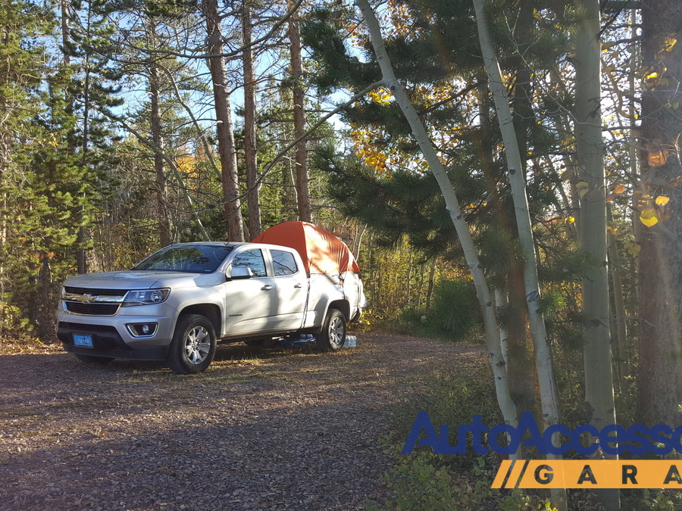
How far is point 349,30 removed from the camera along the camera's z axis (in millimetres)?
7007

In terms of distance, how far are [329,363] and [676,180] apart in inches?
280

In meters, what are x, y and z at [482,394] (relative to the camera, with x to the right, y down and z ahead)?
(1.52, 1.50, 6.85)

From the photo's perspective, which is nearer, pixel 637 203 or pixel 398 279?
pixel 637 203

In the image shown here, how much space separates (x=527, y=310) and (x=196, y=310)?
18.1 ft

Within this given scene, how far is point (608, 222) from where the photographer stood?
6.63 m

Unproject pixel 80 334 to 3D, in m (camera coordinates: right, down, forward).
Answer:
(-3.48, 1.05, 8.55)

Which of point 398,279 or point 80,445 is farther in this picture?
point 398,279

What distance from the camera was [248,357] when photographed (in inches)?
436

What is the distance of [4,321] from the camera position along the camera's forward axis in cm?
1658

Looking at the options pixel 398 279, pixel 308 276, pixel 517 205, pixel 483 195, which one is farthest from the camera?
pixel 398 279

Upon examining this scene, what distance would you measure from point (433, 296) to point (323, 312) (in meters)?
7.30

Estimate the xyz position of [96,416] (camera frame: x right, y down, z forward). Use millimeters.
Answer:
(-2499, 1651, 6543)

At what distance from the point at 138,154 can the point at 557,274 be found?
65.7 ft

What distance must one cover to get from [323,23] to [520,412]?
356cm

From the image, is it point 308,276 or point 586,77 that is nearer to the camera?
point 586,77

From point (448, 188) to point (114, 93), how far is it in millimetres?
19198

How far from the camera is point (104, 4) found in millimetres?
16536

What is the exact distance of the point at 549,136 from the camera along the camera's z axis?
5.11 meters

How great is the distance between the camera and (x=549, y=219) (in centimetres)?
570

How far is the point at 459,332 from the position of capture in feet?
13.5

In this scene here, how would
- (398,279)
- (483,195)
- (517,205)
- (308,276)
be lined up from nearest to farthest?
(517,205)
(483,195)
(308,276)
(398,279)

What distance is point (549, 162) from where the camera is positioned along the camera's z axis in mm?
5594
